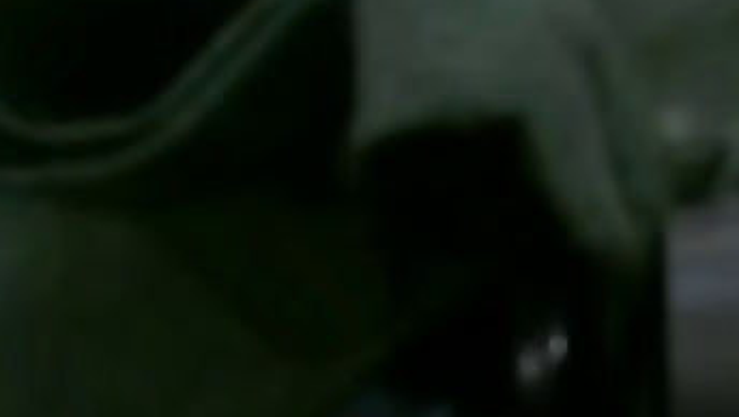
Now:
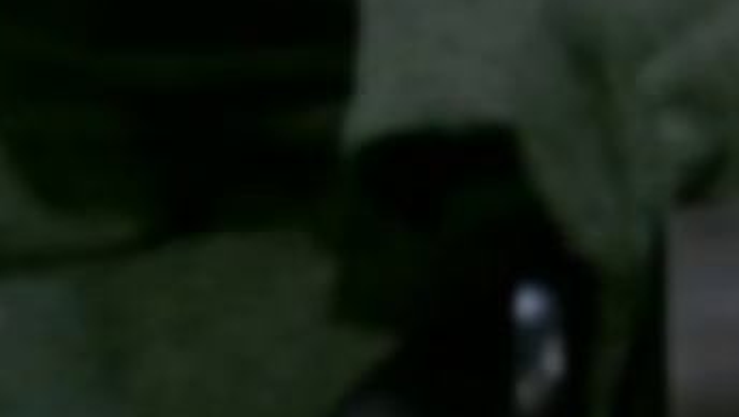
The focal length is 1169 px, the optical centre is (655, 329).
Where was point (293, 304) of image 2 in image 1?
out of view
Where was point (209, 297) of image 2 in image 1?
out of view
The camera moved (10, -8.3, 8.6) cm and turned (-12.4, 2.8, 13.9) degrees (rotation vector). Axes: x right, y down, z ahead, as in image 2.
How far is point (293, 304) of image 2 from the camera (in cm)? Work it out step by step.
Match in image 1: out of view, so can't triangulate
Estimated depth ≈ 11.9 cm
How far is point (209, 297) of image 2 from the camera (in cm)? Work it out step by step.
Match in image 1: out of view, so can't triangulate
Estimated depth ≈ 11.8 cm
